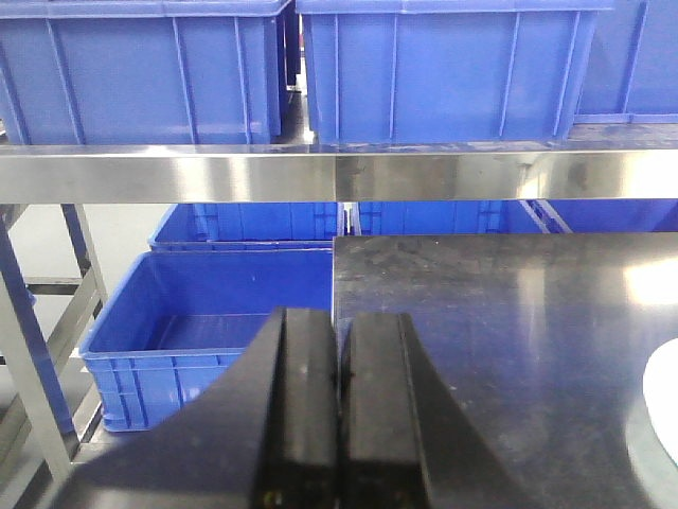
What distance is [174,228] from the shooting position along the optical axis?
129.0 cm

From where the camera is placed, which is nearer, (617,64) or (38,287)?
(617,64)

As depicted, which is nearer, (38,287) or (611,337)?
(611,337)

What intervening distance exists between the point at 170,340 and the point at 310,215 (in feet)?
1.72

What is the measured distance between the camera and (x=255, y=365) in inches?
3.56

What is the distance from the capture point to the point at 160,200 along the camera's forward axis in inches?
23.89

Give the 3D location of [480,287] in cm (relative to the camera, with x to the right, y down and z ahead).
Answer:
(15.4, 5.7, 52.3)

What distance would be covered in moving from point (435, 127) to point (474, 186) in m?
0.09

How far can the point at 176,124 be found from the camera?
2.021 feet

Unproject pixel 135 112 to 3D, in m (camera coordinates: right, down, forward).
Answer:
(-0.222, -0.137, 0.610)

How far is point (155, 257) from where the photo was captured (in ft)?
3.69

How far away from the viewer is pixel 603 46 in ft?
2.22

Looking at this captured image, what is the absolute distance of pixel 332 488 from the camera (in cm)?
7.6

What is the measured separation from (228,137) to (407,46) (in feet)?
0.76

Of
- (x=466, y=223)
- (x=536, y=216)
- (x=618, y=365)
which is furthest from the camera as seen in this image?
(x=466, y=223)

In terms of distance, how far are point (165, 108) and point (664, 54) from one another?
637 mm

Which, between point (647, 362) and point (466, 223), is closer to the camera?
point (647, 362)

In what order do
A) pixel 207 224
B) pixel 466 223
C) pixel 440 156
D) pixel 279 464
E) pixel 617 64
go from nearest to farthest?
pixel 279 464 < pixel 440 156 < pixel 617 64 < pixel 466 223 < pixel 207 224

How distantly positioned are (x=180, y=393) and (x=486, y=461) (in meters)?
0.87

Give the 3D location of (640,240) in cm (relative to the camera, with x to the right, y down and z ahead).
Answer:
(35.8, 1.0, 59.9)

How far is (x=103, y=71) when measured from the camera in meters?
0.59

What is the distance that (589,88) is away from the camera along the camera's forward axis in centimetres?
70.1
